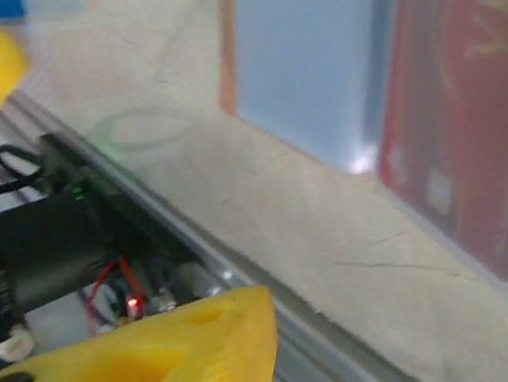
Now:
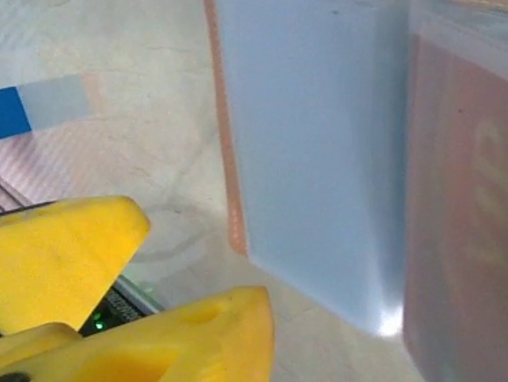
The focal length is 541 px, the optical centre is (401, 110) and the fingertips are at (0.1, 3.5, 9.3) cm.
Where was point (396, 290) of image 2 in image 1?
[371, 125]
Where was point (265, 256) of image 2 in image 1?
[253, 107]
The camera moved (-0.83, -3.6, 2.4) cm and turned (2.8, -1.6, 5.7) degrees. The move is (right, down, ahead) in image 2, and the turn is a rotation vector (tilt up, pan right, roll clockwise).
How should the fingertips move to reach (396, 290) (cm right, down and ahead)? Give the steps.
Match in image 1: (371, 125)
Lens distortion: small
Without the rotation = (371, 125) rotated by (-2.8, 1.6, -5.7) degrees = (389, 154)
Parallax in y = 154 - 290 = -136 px
Pixels from centre = 154 - 110 = 44 px
Depth = (focal length · move down - pixels from centre · move ahead) / parallax = (541 · (-3.6) - 44 · 2.4) / (-136) = (-1947.6 - 105.6) / (-136) = -2053.2 / (-136) = 15.1 cm
Right of the camera = (x - centre x) · depth / focal length = (396 - 401) · 15.1 / 541 = -0.1 cm
Down from the camera = (y - centre y) · depth / focal length = (290 - 110) · 15.1 / 541 = 5.0 cm
Offset = (right, down, depth) - fingertips = (-0.1, 5.0, 15.1) - (0.1, 3.5, 9.3) = (-0.2, 1.5, 5.8) cm
Between the fingers? no
